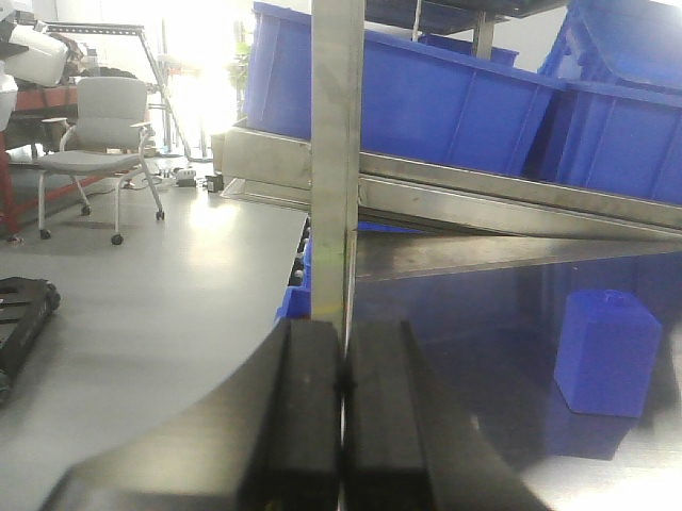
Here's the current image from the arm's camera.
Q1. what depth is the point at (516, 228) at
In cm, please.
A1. Maybe 73.2cm.

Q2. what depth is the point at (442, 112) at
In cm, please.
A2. Maybe 79.8cm.

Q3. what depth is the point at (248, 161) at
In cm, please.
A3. Maybe 74.5cm.

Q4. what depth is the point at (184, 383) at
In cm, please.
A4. Maybe 155.0cm.

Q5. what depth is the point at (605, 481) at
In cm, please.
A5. Maybe 28.9cm.

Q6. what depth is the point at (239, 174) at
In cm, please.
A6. Maybe 75.0cm.

